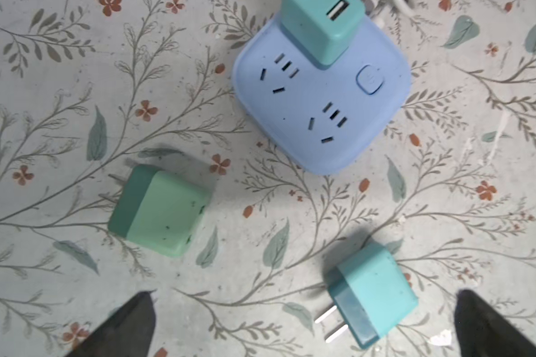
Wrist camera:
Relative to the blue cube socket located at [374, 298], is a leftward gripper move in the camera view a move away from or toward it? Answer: Away from
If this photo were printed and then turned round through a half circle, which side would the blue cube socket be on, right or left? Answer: Left
